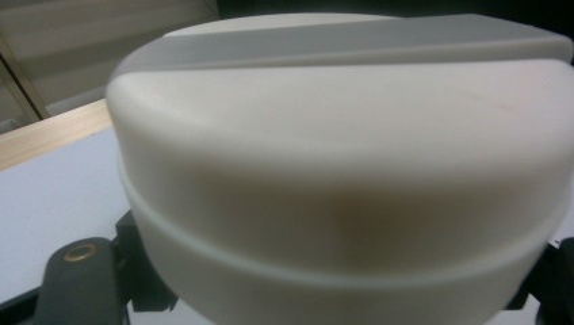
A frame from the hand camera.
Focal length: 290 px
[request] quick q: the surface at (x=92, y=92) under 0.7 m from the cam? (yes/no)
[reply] No
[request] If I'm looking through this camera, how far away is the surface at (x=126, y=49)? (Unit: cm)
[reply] 126.8 cm.
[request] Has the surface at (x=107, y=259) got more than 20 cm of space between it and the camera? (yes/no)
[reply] No
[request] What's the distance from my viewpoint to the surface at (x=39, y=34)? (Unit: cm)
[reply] I'd say 104.1 cm.
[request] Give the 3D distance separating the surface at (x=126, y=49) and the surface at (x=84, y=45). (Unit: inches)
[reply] Estimated: 6.2 in.
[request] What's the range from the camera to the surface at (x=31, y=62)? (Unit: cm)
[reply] Its depth is about 105.3 cm.
